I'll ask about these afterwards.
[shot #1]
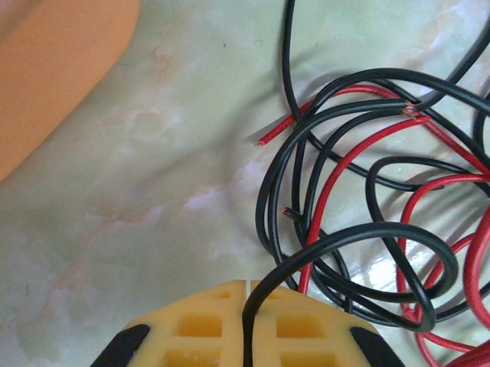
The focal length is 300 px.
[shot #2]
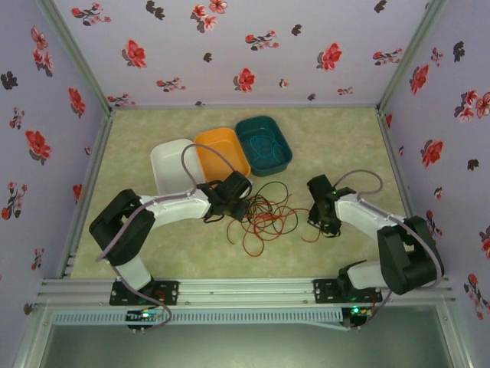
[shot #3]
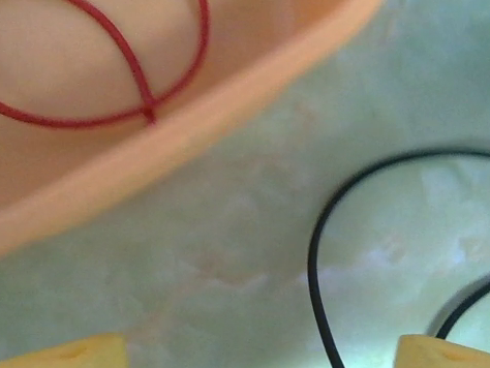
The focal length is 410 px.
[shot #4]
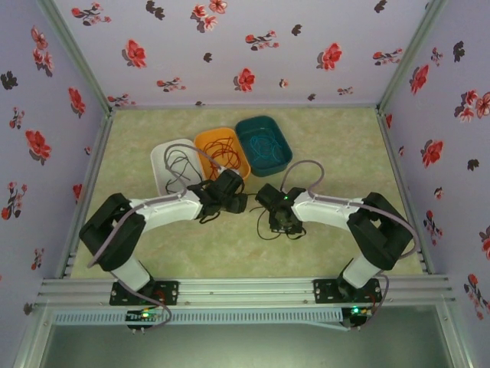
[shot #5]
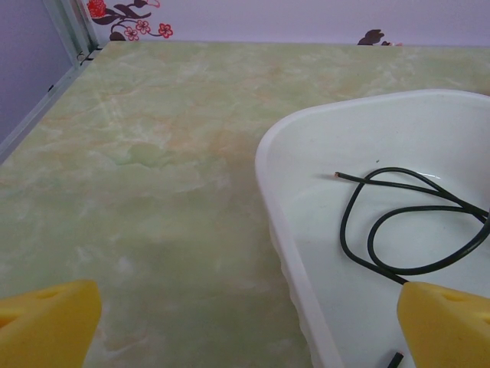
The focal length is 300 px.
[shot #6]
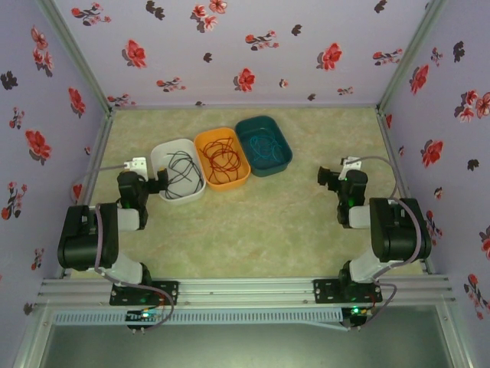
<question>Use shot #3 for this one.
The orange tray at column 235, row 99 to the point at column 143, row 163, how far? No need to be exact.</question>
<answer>21 millimeters</answer>
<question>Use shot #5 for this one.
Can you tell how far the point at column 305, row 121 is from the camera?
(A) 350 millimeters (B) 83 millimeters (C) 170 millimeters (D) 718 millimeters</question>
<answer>C</answer>
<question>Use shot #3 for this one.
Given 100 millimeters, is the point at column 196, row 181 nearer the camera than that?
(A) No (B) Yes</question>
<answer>A</answer>
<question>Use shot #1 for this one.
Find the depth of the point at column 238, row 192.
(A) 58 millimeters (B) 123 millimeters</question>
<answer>B</answer>
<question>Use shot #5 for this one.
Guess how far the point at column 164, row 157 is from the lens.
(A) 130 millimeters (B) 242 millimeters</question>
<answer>B</answer>
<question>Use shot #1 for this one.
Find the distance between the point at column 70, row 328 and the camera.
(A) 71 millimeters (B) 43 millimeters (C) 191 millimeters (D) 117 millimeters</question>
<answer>D</answer>
